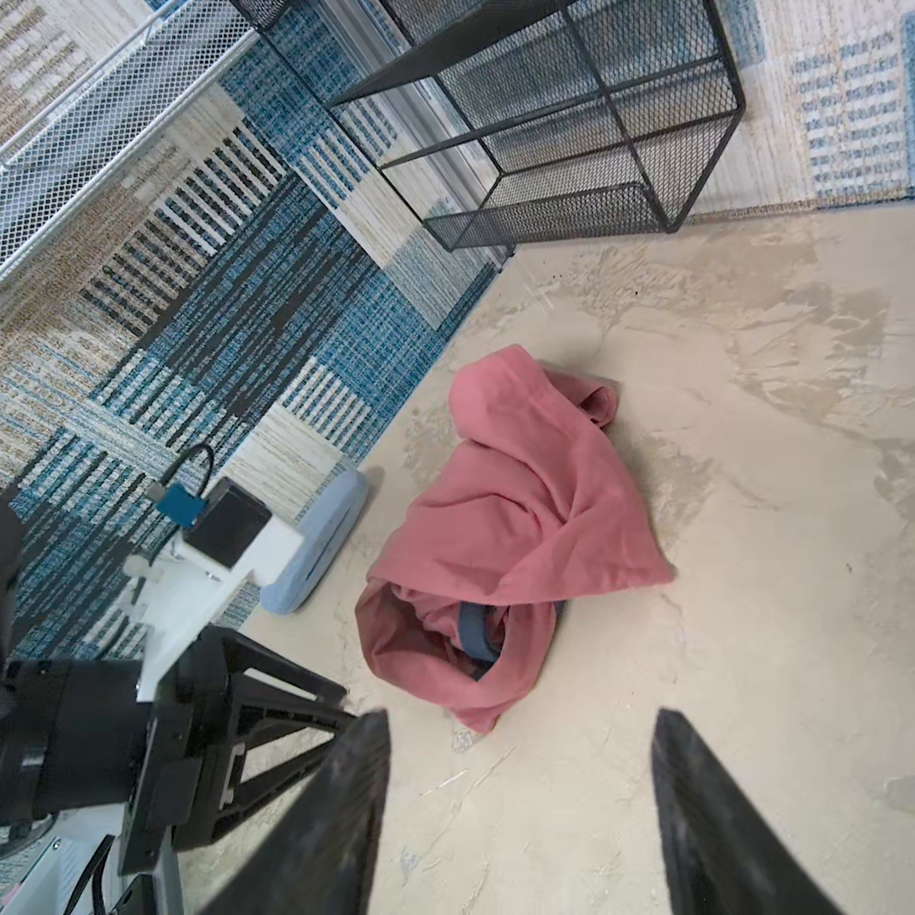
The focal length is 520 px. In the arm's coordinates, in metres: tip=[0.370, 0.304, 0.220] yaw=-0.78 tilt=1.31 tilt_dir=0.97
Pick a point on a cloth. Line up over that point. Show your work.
Cloth: pixel (525, 531)
Going straight down, the gripper lands at: (786, 882)
Offset right in the image ≈ -0.087 m
Offset up in the image ≈ 0.169 m
Image right, in the arm's axes = (cos(yaw), sin(yaw)) = (cos(-0.78), sin(-0.78)) = (0.711, -0.703)
Image up, in the arm's axes = (-sin(yaw), cos(yaw)) = (0.703, 0.711)
Move = offset right * image right + offset up * image up = -0.087 * (0.711, -0.703) + 0.169 * (0.703, 0.711) = (0.057, 0.181) m
Target = tip + move = (0.370, 0.304) + (0.057, 0.181) = (0.427, 0.485) m
Distance to move = sqrt(0.057^2 + 0.181^2) = 0.190 m
Lined up before moving (within 0.02 m)? 0.190 >= 0.02, so no
